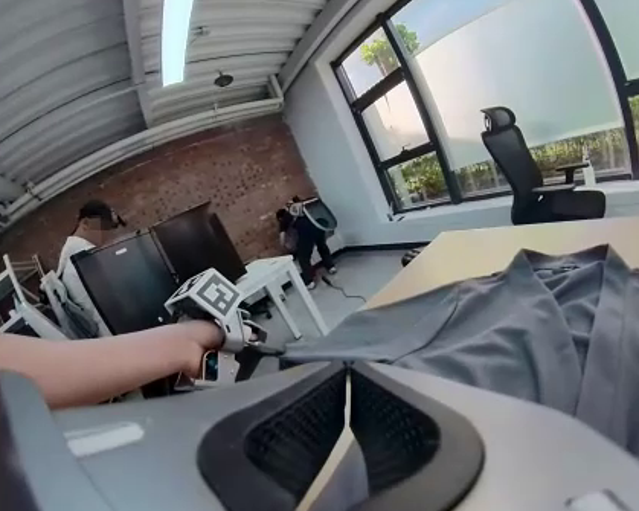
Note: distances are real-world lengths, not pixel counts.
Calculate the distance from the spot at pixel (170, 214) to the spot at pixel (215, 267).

Around 1.93 metres

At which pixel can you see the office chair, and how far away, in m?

(525, 171), 1.02 metres

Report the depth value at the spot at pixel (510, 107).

Around 1.26 metres

